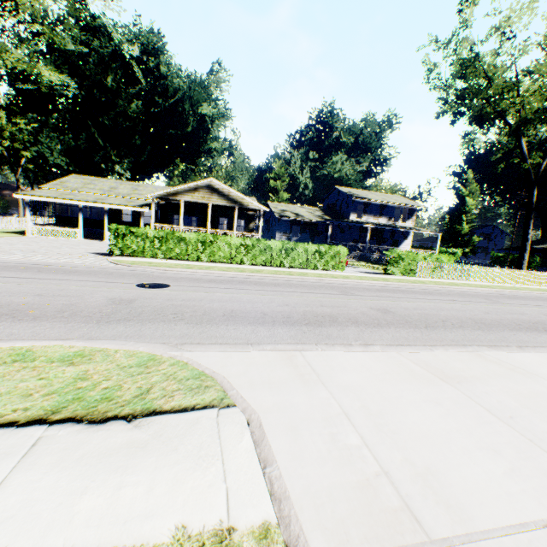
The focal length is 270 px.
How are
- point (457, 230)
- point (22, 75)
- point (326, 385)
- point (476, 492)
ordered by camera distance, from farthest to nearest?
point (457, 230)
point (22, 75)
point (326, 385)
point (476, 492)

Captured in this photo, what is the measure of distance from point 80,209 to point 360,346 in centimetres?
2719

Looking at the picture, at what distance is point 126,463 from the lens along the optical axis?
7.80 ft

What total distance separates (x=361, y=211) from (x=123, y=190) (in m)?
29.6

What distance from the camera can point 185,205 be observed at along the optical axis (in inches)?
1143

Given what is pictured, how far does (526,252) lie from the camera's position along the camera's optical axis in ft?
78.3

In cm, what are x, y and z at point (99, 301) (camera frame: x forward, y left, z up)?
(721, 459, -73)

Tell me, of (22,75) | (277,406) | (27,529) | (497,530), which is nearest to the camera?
(27,529)

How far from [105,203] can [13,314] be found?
70.7 ft

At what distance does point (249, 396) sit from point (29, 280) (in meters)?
8.97

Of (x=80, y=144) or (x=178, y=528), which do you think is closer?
(x=178, y=528)

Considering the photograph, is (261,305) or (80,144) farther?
(80,144)

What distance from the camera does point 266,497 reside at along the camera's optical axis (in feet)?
7.26

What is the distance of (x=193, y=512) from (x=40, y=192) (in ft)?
102

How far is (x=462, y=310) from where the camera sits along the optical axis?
10461 mm

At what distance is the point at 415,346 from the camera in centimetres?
612

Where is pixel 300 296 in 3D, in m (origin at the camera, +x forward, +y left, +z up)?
(10.26, -1.01, -0.85)

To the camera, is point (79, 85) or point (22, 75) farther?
point (79, 85)

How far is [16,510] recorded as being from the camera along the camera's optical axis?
6.30 feet

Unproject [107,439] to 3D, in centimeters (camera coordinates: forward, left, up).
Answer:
(261, 159, -159)

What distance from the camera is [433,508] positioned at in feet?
7.66

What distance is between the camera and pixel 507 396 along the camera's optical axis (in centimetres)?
424

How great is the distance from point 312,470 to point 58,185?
34579mm
